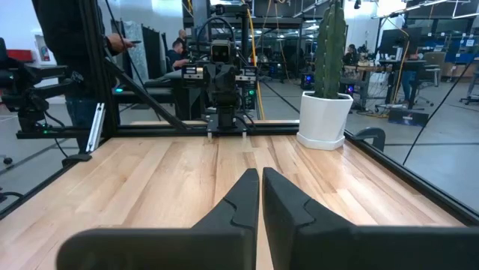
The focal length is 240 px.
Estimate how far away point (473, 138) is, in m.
3.327
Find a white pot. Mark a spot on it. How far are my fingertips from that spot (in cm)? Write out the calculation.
Where the fingertips would meet: at (261, 177), depth ≈ 10.9 cm
White pot: at (323, 115), depth ≈ 62.3 cm
Ahead = object depth − fingertip depth = 62.3 − 10.9 = 51.4 cm
Right of the fingertips ≈ 21.1 cm
Down from the fingertips ≈ -7.3 cm
Distance = √(ahead² + right² + down²) = √(51.4² + 21.1² + (-7.3)²) = 56.0 cm
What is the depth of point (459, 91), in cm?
609.2
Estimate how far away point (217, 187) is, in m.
0.475
